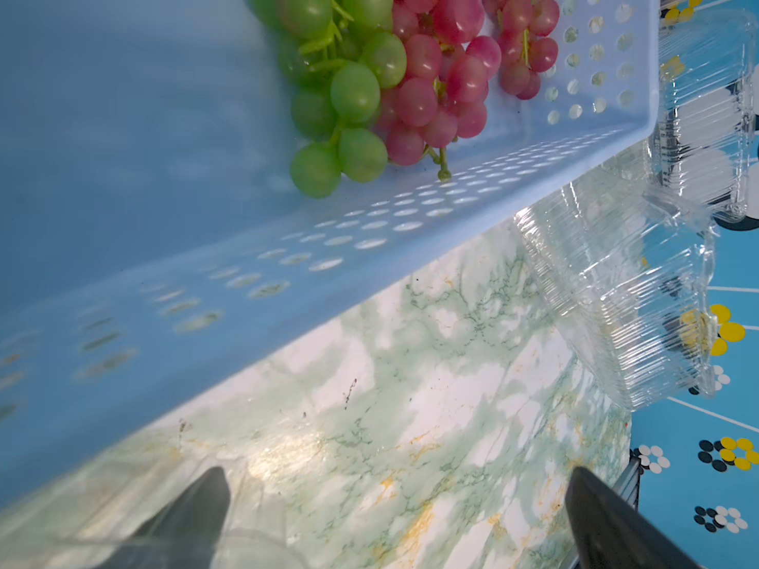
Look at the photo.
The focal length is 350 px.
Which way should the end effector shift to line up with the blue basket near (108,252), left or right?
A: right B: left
B
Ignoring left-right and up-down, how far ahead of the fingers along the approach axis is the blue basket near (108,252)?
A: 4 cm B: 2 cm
A
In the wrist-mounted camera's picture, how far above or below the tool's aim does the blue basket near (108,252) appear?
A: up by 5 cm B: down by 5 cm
A
